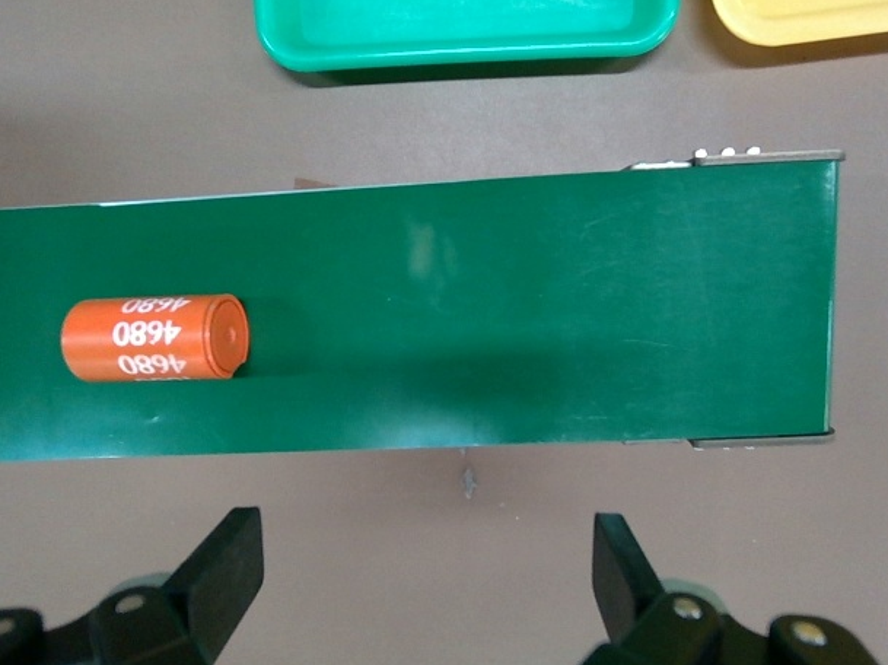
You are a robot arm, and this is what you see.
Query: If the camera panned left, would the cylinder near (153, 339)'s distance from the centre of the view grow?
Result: no
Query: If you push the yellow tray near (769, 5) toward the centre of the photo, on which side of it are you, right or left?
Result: right
